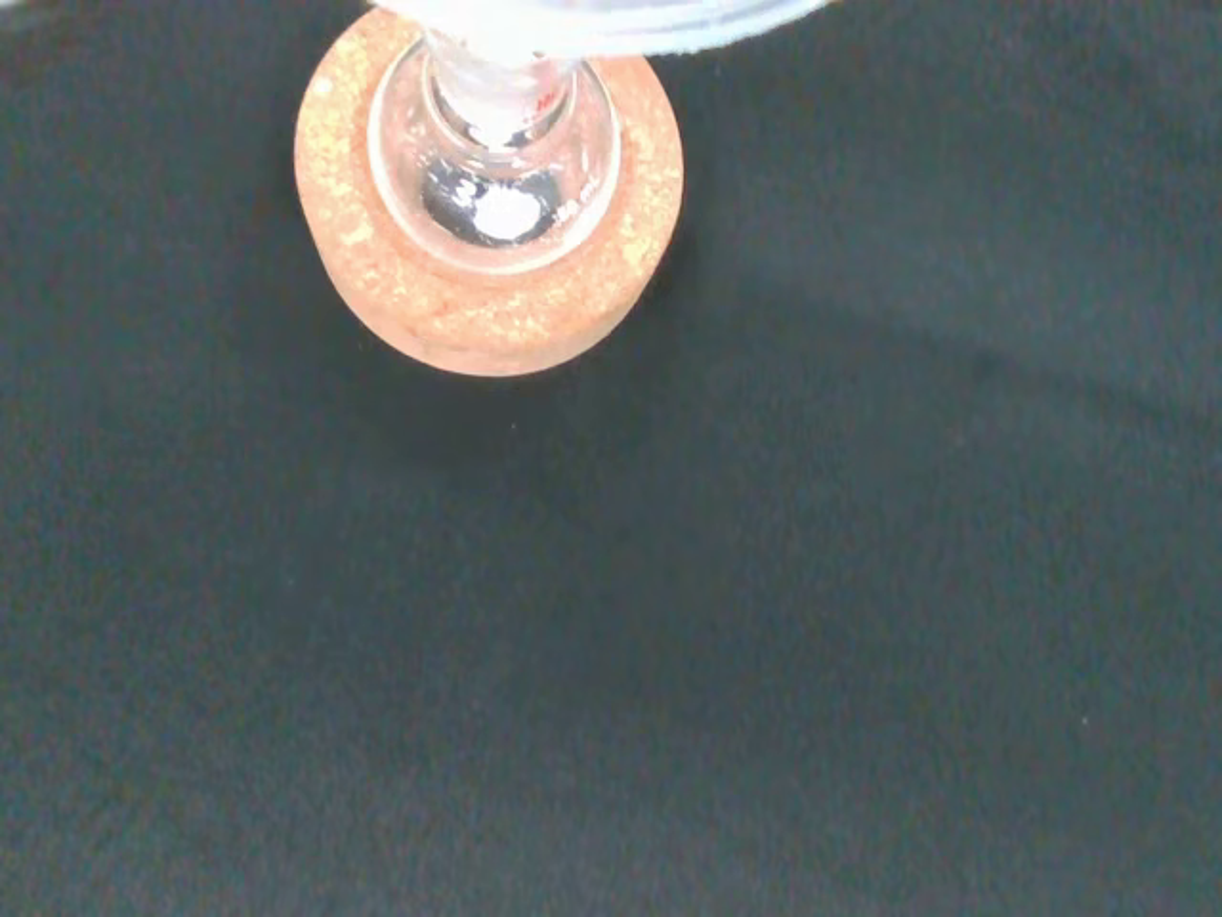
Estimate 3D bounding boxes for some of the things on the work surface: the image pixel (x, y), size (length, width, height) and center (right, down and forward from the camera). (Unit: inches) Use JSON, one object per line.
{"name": "round cork coaster", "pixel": [445, 318], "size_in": [3.0, 2.6, 1.2], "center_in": [-1.0, -2.0, 9.8]}

